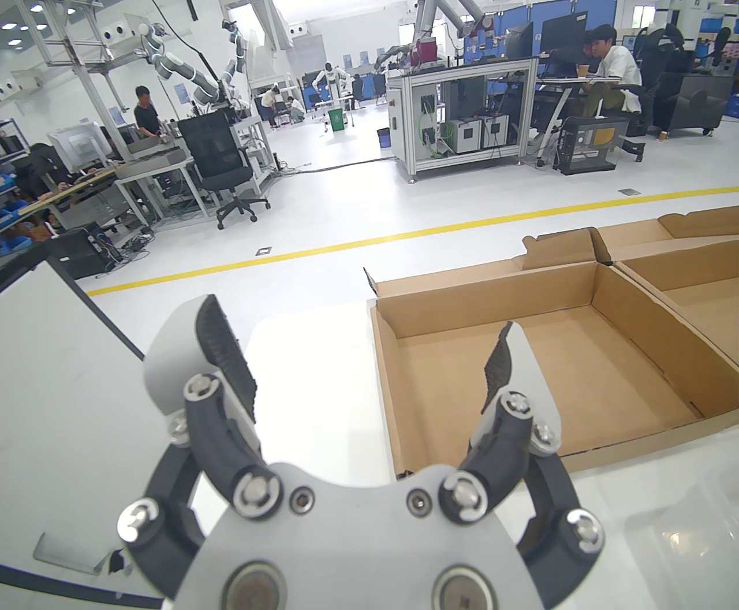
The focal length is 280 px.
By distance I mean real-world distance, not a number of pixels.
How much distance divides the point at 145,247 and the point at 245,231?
1.198m

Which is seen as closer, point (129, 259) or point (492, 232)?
point (492, 232)

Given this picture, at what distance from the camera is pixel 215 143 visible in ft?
8.758

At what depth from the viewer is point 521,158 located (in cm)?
283.2

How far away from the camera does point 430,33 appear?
242.2cm

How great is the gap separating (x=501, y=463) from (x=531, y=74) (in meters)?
3.441

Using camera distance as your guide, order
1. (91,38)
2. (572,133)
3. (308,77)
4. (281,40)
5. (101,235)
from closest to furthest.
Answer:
(572,133) < (101,235) < (91,38) < (281,40) < (308,77)

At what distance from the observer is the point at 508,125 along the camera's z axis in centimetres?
273.7

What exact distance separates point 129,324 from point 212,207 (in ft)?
6.459

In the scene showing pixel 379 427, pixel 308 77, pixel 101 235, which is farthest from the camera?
pixel 308 77

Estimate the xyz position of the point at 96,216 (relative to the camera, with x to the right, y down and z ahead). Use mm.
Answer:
(-2886, -1009, 2843)

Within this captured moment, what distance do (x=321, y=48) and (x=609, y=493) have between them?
23.328 feet

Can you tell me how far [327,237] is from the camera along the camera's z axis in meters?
2.283

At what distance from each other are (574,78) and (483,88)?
0.908m

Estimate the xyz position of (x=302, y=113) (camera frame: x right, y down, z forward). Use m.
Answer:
(-1.233, -4.186, 5.763)

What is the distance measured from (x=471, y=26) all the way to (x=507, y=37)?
379 mm

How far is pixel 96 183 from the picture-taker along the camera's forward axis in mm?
2941

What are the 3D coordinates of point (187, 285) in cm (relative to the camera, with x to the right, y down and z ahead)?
(-131.3, -18.0, 207.3)

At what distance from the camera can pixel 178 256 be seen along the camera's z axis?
98.93 inches

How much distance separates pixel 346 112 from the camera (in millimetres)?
5847

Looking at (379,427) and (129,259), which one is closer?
(379,427)

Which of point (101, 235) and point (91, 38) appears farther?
point (91, 38)

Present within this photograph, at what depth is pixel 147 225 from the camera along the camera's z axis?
10.404 ft
